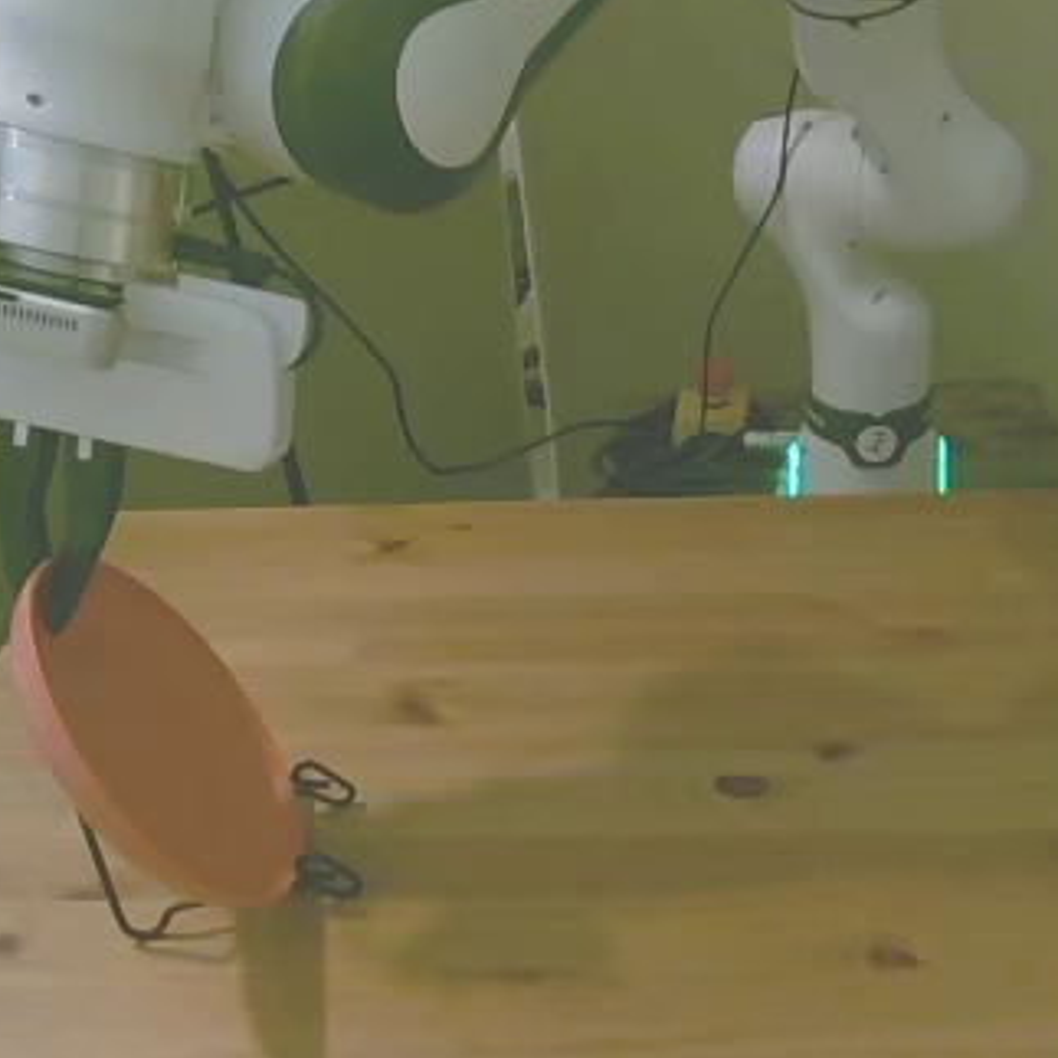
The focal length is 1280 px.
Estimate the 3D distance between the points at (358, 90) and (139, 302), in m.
0.137
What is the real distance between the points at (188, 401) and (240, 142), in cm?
12.1
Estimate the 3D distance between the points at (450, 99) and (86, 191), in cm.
15.2
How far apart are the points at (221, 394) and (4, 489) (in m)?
0.114
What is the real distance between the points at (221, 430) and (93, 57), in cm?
15.6
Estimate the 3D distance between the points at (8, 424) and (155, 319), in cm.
8.7
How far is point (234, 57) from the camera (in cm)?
54.6
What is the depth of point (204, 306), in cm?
55.3
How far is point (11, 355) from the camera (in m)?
0.558
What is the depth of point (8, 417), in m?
0.572
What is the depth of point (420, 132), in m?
0.524
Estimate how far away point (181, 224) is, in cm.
55.7
